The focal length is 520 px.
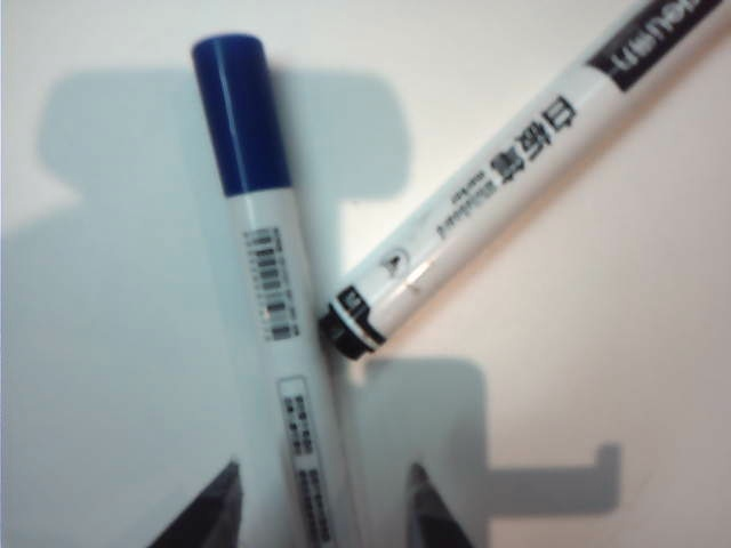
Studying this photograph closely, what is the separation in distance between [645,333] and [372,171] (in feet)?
0.260

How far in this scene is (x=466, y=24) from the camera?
0.120 m

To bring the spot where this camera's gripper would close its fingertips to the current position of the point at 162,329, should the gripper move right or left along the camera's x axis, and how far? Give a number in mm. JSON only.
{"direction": "left", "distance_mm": 42}

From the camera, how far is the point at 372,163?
0.123m

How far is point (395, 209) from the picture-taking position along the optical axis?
0.125m

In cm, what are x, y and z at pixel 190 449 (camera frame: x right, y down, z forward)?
(-4.6, 4.4, 13.0)

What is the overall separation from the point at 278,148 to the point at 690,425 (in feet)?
0.406

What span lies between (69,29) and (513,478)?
0.497 ft

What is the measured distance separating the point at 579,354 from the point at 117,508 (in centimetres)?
12.3

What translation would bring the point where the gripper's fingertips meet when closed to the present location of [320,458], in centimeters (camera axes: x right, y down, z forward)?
(-0.3, 0.3, 2.2)

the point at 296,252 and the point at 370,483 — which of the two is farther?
the point at 370,483

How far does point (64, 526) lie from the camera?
13.2 centimetres

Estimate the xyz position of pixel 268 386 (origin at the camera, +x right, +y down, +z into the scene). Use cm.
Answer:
(-2.4, 2.5, 11.6)

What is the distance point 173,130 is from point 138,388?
0.206ft

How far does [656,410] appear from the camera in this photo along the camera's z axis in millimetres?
134

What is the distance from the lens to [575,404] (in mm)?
133

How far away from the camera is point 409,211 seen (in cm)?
12.5

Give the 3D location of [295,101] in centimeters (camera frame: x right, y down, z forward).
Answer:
(-1.9, -4.1, 12.1)

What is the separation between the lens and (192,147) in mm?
121

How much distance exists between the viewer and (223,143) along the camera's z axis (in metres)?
0.108

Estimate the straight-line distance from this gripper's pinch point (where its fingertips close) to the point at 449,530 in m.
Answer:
0.026

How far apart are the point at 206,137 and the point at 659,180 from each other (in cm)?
10.9

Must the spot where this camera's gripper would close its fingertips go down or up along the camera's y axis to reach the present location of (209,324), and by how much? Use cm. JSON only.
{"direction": "up", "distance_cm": 2.6}
